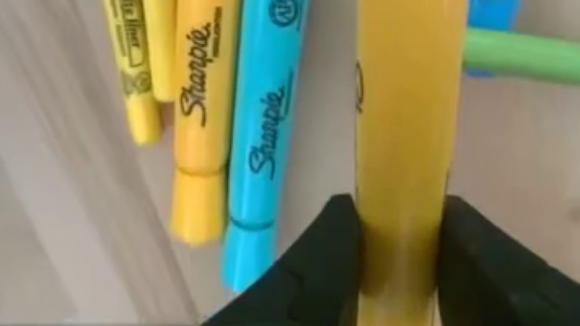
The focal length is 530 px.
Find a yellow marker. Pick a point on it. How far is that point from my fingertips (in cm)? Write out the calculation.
Where the fingertips would meet: at (399, 229), depth ≈ 10.9 cm
Yellow marker: at (404, 126), depth ≈ 8.8 cm
Ahead = object depth − fingertip depth = 8.8 − 10.9 = -2.1 cm
Right of the fingertips ≈ -0.1 cm
Down from the fingertips ≈ -2.1 cm
Straight-line distance = √(ahead² + right² + down²) = √((-2.1)² + (-0.1)² + (-2.1)²) = 3.0 cm
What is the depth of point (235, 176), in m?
0.16
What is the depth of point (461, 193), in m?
0.18
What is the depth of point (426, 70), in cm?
8.5
